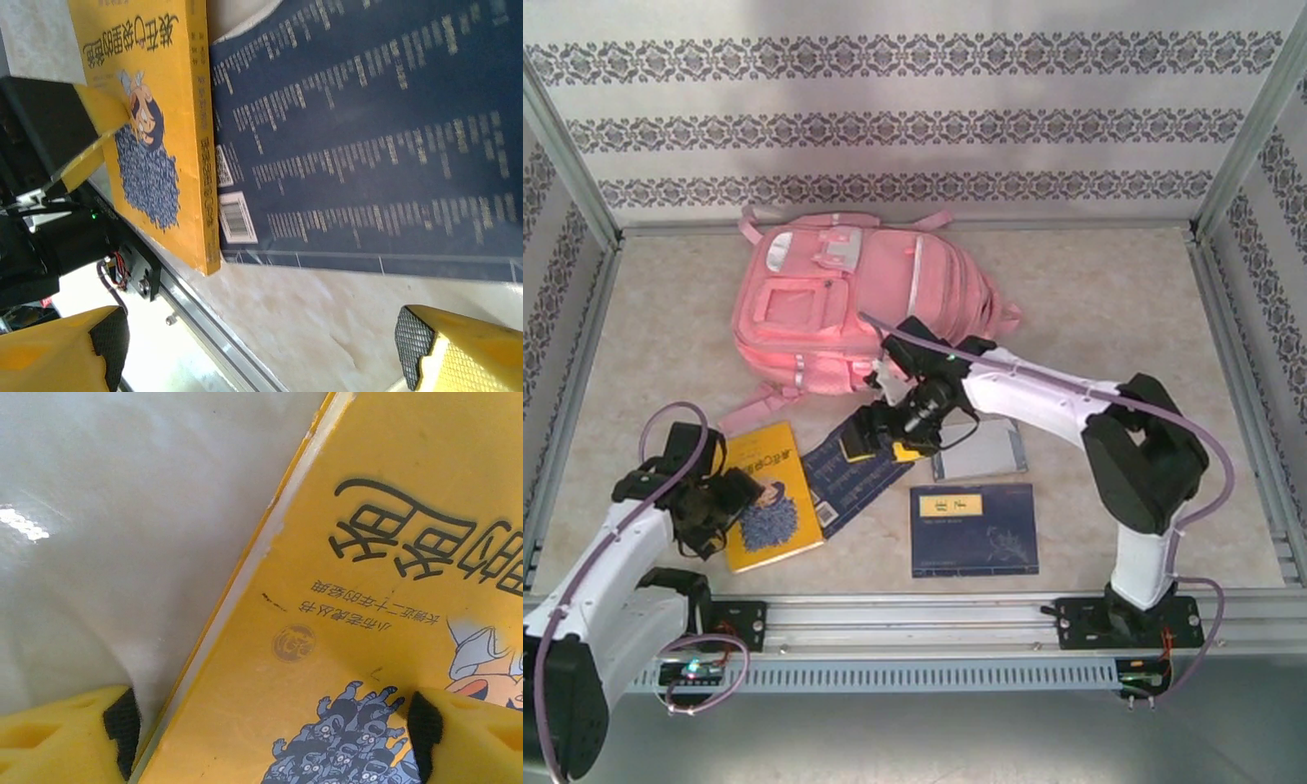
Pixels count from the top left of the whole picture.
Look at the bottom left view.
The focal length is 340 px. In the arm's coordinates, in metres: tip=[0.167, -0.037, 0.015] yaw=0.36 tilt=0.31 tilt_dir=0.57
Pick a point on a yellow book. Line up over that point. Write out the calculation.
Yellow book: at (389, 585)
Spot straight below the gripper: (274, 703)
Gap right in the picture ≈ 0.026 m
Gap up in the picture ≈ 0.035 m
Picture right, in the arm's axes = (cos(yaw), sin(yaw)) = (cos(0.36), sin(0.36)) = (0.936, 0.352)
Picture up, in the arm's axes = (-sin(yaw), cos(yaw)) = (-0.352, 0.936)
Move = gap right × picture right + gap up × picture up = 0.026 × (0.936, 0.352) + 0.035 × (-0.352, 0.936) = (0.012, 0.042) m
Target = tip + move = (0.167, -0.037) + (0.012, 0.042) = (0.179, 0.005) m
Length of the move = √(0.012² + 0.042²) = 0.044 m
Lined up already (within 0.02 m)? 0.044 ≥ 0.02, so no
